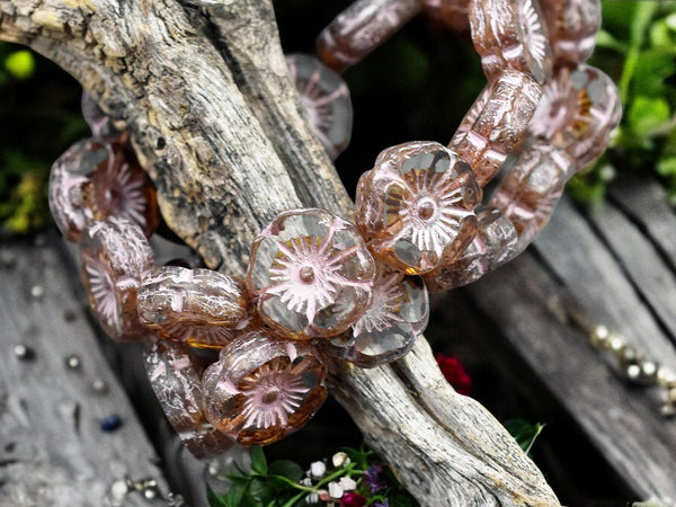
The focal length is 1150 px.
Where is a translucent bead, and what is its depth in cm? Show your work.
Position in the image: (417, 206)
Edges: (402, 270), (432, 142)
Apparent size = sqrt((432 - 402)**2 + (270 - 142)**2) = 131 px
Physical size ~ 1.2 cm
Depth = focal length * physical size / apparent size = 1150 * 1.2 / 131 = 10.5 cm
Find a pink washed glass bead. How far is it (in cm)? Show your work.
Position in the image: (310, 274)
Edges: (291, 211), (329, 336)
Apparent size = sqrt((329 - 291)**2 + (336 - 211)**2) = 131 px
Physical size ~ 1.2 cm
Depth = focal length * physical size / apparent size = 1150 * 1.2 / 131 = 10.5 cm
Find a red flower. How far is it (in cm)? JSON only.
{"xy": [454, 373], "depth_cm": 12.5}
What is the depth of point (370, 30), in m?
0.130
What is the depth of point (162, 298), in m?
0.107
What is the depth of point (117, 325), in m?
0.117
